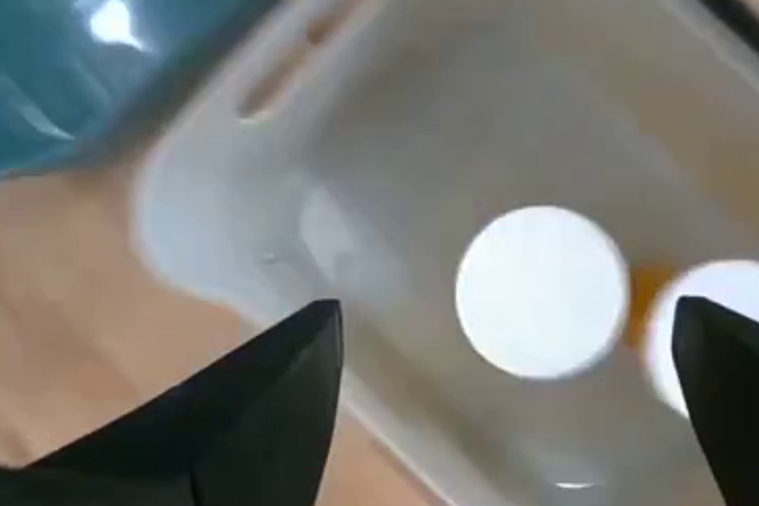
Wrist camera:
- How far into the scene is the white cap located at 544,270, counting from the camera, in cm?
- 17.7 cm
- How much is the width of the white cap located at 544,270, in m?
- 0.045 m
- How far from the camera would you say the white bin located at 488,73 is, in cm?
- 24.5 cm
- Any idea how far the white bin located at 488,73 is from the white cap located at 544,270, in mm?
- 96 mm
